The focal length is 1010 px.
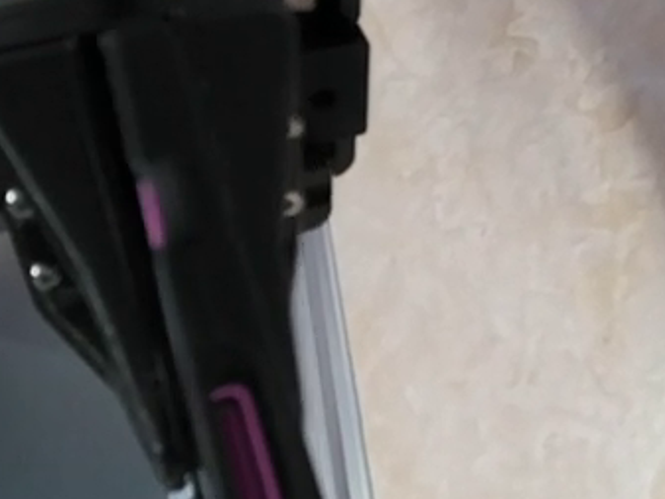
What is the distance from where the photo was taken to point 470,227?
14.41 inches

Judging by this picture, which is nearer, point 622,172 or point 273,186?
point 273,186

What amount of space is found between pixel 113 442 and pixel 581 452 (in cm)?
30.5

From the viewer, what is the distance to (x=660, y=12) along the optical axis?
12.87 inches

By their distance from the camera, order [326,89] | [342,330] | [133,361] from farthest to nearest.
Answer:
1. [342,330]
2. [326,89]
3. [133,361]

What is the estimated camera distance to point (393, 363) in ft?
1.221

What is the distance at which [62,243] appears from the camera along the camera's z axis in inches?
6.15

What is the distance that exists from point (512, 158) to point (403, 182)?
6.0 cm

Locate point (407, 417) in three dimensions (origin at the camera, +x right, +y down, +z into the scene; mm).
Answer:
(27, 60, 356)

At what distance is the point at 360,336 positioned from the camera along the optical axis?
394 mm

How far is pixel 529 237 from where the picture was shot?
33.9 cm

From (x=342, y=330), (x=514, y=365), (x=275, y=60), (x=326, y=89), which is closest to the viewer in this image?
(x=275, y=60)

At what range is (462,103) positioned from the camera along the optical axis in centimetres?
39.7

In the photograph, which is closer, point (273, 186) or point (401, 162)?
point (273, 186)

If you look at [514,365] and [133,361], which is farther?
[514,365]

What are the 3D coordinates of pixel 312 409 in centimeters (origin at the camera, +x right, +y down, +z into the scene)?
(-0.8, 6.4, 40.1)

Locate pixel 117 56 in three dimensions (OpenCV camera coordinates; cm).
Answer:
(-3.5, -3.2, 16.2)

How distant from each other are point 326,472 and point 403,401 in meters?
0.046

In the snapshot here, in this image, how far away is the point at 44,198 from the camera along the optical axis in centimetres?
15.8

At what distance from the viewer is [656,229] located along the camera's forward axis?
0.296 meters

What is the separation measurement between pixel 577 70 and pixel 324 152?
0.154m

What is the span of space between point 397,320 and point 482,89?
96 millimetres

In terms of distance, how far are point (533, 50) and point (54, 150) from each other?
0.251 meters
